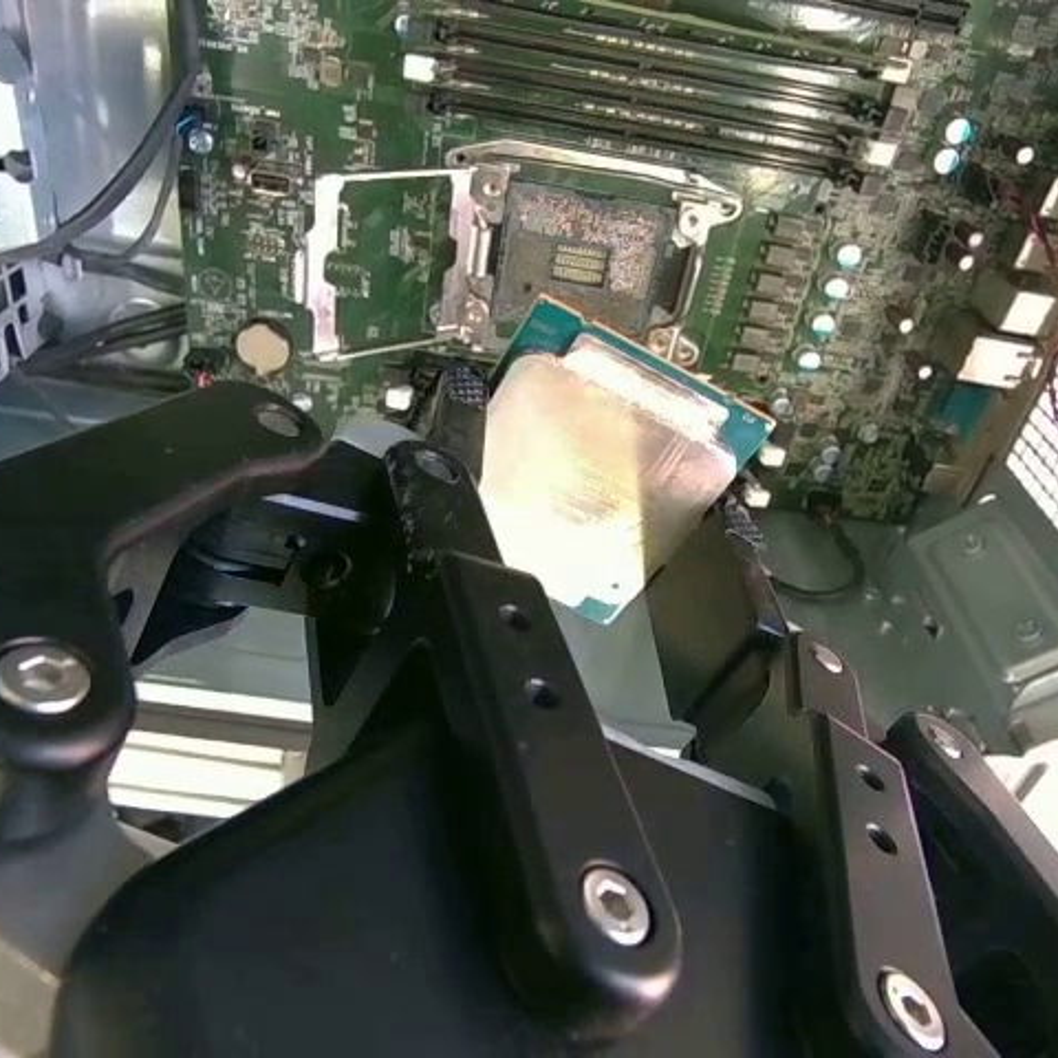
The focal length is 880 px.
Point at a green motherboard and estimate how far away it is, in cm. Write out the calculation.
Position in the image: (754, 186)
Edge pixels: (188, 260), (986, 260)
Size in the image = 986 - 188 = 798 px
Actual size ≈ 28.7 cm
Depth = focal length * actual size / size in the image = 880 * 28.7 / 798 = 31.6 cm
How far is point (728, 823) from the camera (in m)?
0.083
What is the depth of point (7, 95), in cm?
21.2
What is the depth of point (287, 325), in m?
0.331
